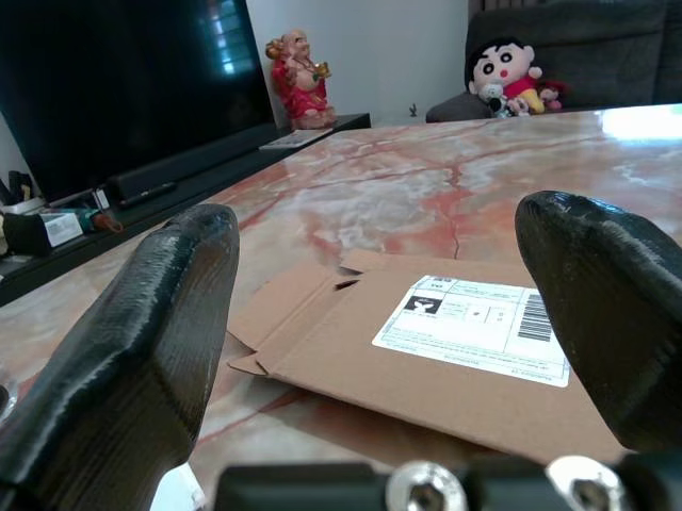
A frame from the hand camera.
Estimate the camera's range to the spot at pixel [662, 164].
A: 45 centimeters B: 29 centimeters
A: 45 centimeters
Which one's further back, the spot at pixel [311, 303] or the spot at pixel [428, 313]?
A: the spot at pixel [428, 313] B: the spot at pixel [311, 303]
B: the spot at pixel [311, 303]
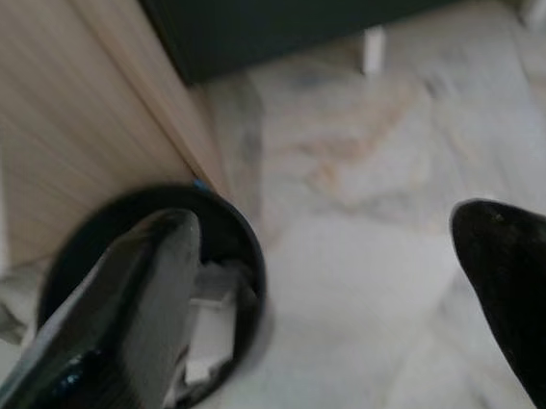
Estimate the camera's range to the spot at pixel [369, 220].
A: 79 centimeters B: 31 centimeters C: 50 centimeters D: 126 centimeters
A: 79 centimeters
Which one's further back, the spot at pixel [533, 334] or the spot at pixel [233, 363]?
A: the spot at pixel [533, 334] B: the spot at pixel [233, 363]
B: the spot at pixel [233, 363]
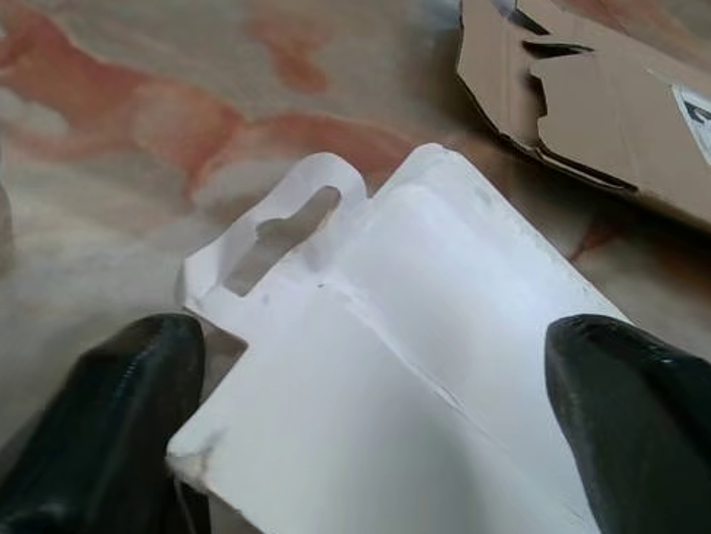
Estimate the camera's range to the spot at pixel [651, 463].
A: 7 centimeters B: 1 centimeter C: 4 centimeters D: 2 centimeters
A: 7 centimeters
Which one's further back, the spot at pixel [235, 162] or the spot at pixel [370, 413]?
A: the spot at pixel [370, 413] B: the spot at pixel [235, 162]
B: the spot at pixel [235, 162]
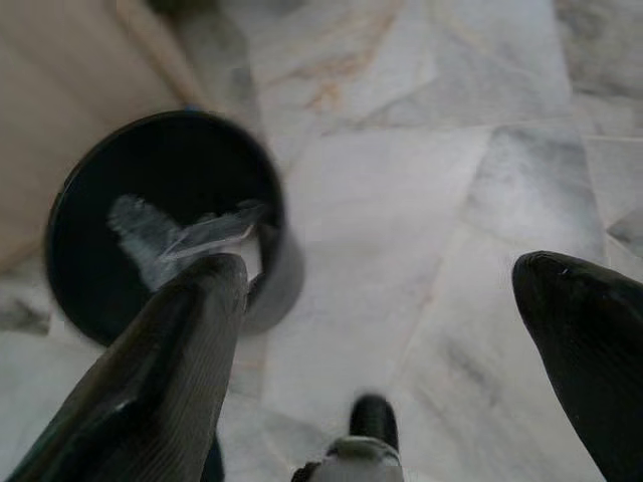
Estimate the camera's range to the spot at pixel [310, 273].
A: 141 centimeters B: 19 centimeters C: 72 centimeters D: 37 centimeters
C: 72 centimeters
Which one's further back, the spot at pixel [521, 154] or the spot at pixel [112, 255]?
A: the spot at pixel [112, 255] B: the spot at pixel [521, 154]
B: the spot at pixel [521, 154]
